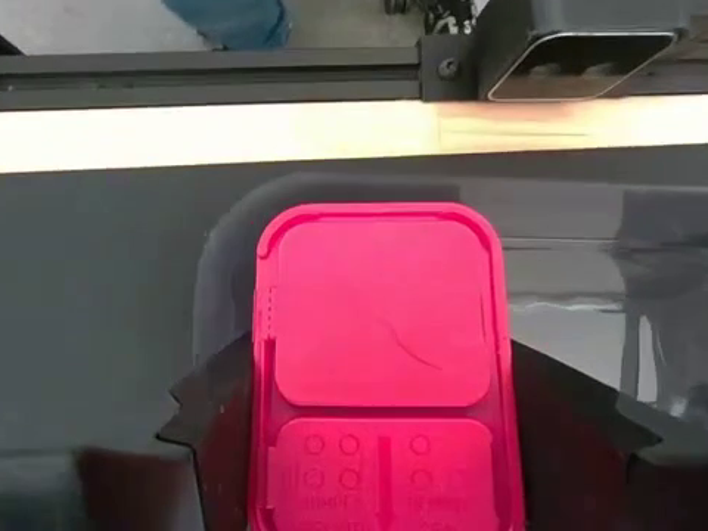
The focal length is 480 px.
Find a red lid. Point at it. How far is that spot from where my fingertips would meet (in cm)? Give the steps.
Where the fingertips would meet: pixel (371, 348), depth ≈ 10.9 cm
Red lid: pixel (385, 437), depth ≈ 8.0 cm
Ahead = object depth − fingertip depth = 8.0 − 10.9 = -2.9 cm
Right of the fingertips ≈ 0.0 cm
Down from the fingertips ≈ 1.0 cm
Distance = √(ahead² + right² + down²) = √((-2.9)² + 0.0² + 1.0²) = 3.1 cm
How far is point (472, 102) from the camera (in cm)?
17.7
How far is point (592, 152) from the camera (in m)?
0.180
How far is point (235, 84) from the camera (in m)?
0.172
